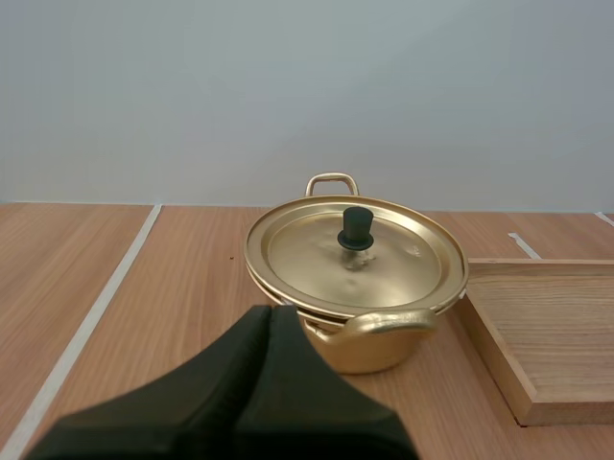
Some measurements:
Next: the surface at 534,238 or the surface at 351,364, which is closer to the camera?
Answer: The surface at 351,364
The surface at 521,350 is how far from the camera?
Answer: 292 mm
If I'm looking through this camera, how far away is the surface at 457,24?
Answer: 396 mm
